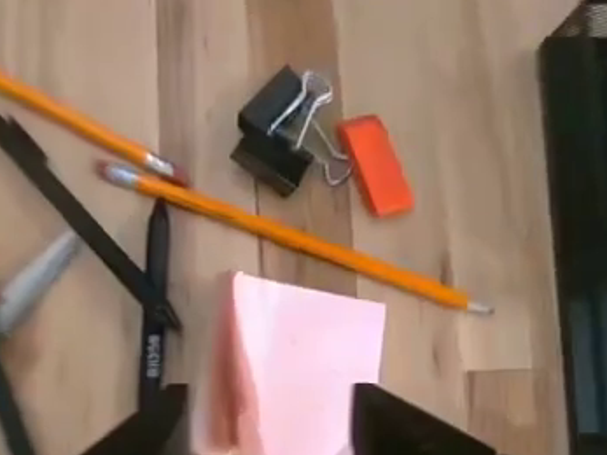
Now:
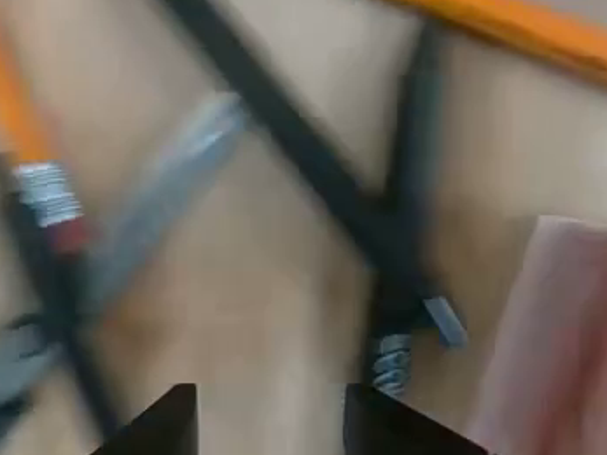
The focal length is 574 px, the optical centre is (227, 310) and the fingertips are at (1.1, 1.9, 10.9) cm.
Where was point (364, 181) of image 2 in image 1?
[136, 268]
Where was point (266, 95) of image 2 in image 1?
[91, 231]
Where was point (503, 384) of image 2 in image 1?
[208, 356]
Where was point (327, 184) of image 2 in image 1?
[118, 268]
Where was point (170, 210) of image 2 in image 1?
[45, 284]
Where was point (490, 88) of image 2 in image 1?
[188, 228]
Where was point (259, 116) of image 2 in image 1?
[86, 239]
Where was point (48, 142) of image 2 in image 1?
out of view
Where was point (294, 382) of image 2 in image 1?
[109, 373]
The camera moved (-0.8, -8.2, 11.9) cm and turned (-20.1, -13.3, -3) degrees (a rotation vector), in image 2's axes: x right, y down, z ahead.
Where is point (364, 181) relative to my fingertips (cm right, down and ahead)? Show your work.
Match in image 1: (136, 268)
Lens distortion: small
With the camera's turn undone = (136, 268) rotated by (20.1, 13.3, 3) degrees = (277, 50)
Disparity in y = 50 - 181 = -131 px
Pixels from centre = 50 - 310 = -260 px
Depth = (focal length * move down - pixels from centre * move ahead) / disparity = (574 * (-8.2) - (-260) * 11.9) / (-131) = (-4706.8 - (-3094)) / (-131) = -1612.8 / (-131) = 12.3 cm
Right of the camera = (x - centre x) * depth / focal length = (364 - 227) * 12.3 / 574 = 2.9 cm
Down from the camera = (y - centre y) * depth / focal length = (181 - 310) * 12.3 / 574 = -2.8 cm
Offset = (right, down, depth) - fingertips = (2.9, -2.8, 12.3) - (1.1, 1.9, 10.9) = (1.8, -4.7, 1.4) cm
Is that point where the fingertips would close? no
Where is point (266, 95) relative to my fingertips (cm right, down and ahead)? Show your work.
Match in image 1: (91, 231)
Lens distortion: small
With the camera's turn undone = (91, 231) rotated by (20.1, 13.3, 3) degrees = (230, 6)
Disparity in y = 6 - 95 = -89 px
Pixels from centre = 6 - 310 = -304 px
Depth = (focal length * move down - pixels from centre * move ahead) / disparity = (574 * (-8.2) - (-304) * 11.9) / (-89) = (-4706.8 - (-3617.6)) / (-89) = -1089.2 / (-89) = 12.2 cm
Right of the camera = (x - centre x) * depth / focal length = (266 - 227) * 12.2 / 574 = 0.8 cm
Down from the camera = (y - centre y) * depth / focal length = (95 - 310) * 12.2 / 574 = -4.6 cm
Offset = (right, down, depth) - fingertips = (0.8, -4.6, 12.2) - (1.1, 1.9, 10.9) = (-0.3, -6.5, 1.3) cm
Is that point where the fingertips would close? no
